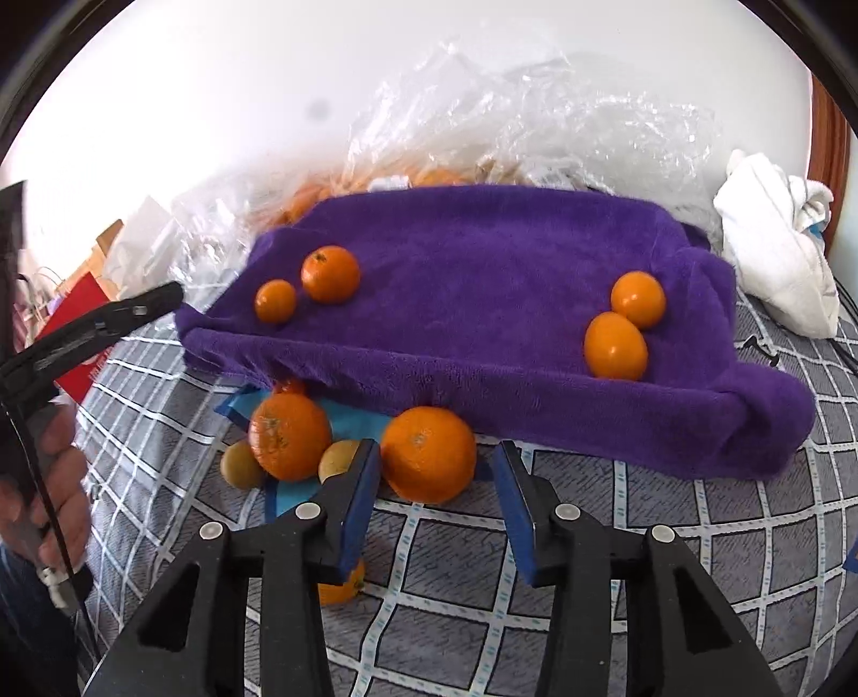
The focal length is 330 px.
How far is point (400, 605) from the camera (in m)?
0.103
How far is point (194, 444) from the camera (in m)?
0.170
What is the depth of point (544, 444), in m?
0.138
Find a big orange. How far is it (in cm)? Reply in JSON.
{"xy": [429, 453], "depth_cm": 11.5}
